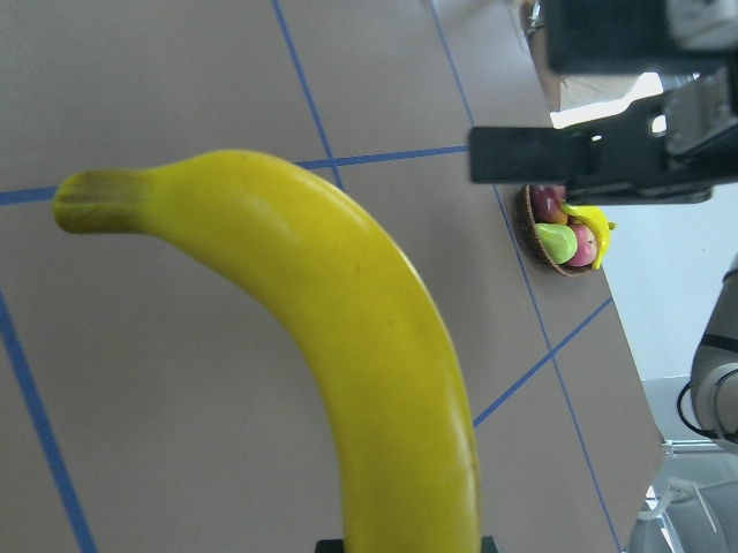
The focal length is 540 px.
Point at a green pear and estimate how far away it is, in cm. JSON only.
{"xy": [557, 236], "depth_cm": 97.6}
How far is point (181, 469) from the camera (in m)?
0.445
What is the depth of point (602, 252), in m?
1.065
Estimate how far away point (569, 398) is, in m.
0.981
